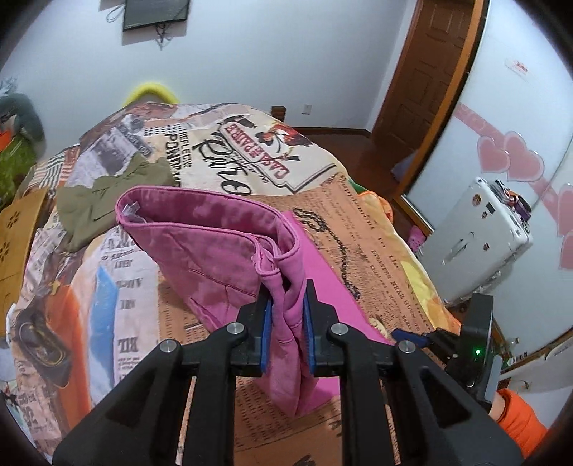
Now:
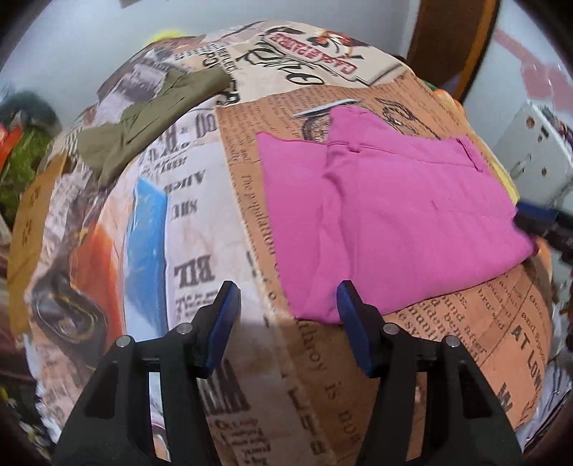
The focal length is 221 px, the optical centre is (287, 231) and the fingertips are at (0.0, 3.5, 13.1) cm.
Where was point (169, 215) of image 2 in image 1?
[118, 305]
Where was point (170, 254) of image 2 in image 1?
[117, 331]
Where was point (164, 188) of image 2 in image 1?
[116, 282]
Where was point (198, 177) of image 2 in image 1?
[138, 282]
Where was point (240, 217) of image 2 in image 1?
[157, 317]
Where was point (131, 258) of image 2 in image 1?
[93, 325]
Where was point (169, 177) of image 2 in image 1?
[120, 273]
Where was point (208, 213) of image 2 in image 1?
[140, 311]
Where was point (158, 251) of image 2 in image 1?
[110, 327]
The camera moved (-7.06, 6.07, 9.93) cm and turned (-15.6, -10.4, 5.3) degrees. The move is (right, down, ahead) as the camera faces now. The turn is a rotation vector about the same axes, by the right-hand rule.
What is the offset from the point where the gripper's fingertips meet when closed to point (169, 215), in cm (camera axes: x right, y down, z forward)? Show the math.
In image 1: (118, 305)
Lens distortion: too large to triangulate
Estimated depth ≈ 16.8 cm
Right of the camera ≈ -10.0 cm
Down from the camera ≈ -1.3 cm
From the fingertips = (right, down, depth) - fingertips = (-10.0, -1.3, 16.8) - (0.0, 3.5, 13.1) = (-10.0, -4.8, 3.7) cm
Would closing now pinch that exact spot? no
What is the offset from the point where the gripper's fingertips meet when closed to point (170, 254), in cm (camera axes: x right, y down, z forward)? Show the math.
In image 1: (117, 331)
Lens distortion: too large to triangulate
Estimated depth ≈ 14.3 cm
Right of the camera ≈ -8.4 cm
Down from the camera ≈ 1.7 cm
From the fingertips = (right, down, depth) - fingertips = (-8.4, 1.7, 14.3) - (0.0, 3.5, 13.1) = (-8.4, -1.8, 1.2) cm
Would closing now pinch that exact spot? no
